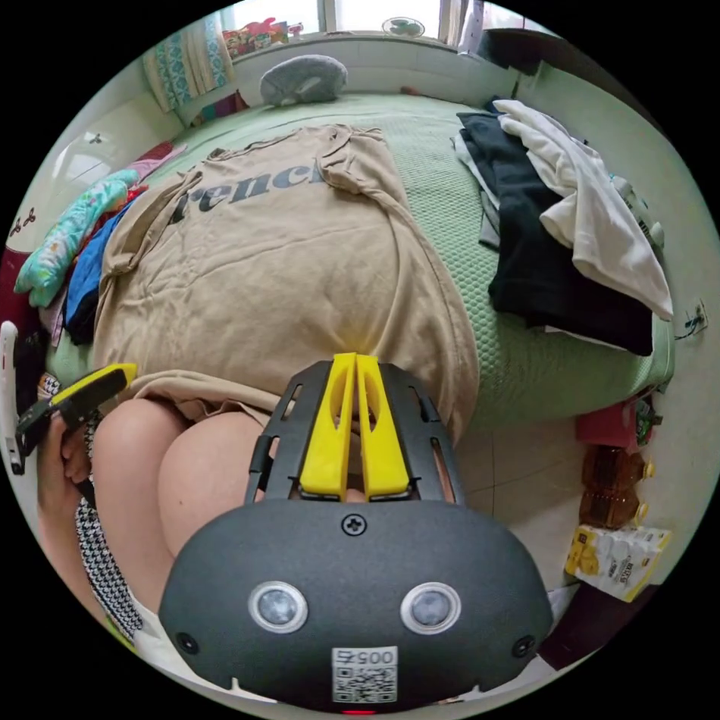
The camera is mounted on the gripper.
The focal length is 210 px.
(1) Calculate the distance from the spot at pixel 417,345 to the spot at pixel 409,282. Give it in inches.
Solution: around 2.0 in
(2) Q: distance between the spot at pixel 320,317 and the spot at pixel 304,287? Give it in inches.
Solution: around 1.2 in
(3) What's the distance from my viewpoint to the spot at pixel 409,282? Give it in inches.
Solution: around 6.4 in
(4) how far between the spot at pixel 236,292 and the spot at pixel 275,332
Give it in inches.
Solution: around 2.4 in
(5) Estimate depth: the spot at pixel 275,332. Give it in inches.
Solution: around 6.5 in
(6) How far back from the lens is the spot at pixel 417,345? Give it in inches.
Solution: around 6.3 in
